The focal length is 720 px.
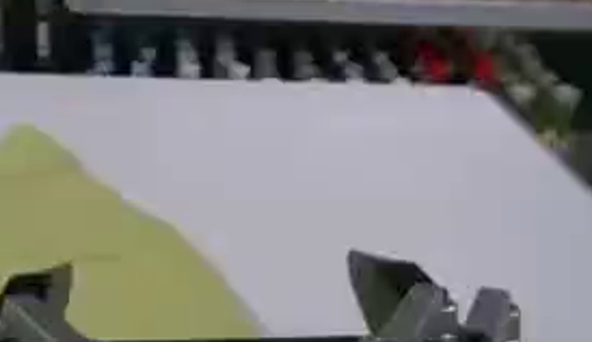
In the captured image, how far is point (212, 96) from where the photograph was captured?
0.605 m

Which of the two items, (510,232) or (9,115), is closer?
(510,232)

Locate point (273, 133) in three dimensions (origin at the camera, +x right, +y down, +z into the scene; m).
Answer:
(-0.019, -0.030, 0.560)

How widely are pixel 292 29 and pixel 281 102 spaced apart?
2.560 feet

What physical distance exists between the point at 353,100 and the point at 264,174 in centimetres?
16.2

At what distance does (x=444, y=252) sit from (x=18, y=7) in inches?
29.75

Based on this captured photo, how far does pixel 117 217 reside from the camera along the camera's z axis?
1.358 feet

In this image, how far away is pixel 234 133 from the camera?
552 mm

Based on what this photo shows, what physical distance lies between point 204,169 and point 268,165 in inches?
1.87

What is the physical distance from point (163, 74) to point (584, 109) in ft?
2.462

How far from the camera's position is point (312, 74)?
1.244m

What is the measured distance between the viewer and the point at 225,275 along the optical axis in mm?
398

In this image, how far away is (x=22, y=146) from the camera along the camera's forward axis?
46.1 cm

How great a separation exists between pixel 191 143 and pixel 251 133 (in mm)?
52

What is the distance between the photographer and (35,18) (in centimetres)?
97.9

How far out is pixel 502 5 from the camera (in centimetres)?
117.2

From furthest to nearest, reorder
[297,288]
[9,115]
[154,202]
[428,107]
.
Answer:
[428,107] > [9,115] > [154,202] > [297,288]

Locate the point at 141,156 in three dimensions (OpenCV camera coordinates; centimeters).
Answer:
(-11.1, -1.0, 50.3)

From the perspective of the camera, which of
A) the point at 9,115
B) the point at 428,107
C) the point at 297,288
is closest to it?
the point at 297,288

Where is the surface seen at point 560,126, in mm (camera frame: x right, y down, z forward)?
(450, -79, 1302)

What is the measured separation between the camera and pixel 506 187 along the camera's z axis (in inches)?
20.88

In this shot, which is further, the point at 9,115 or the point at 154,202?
the point at 9,115
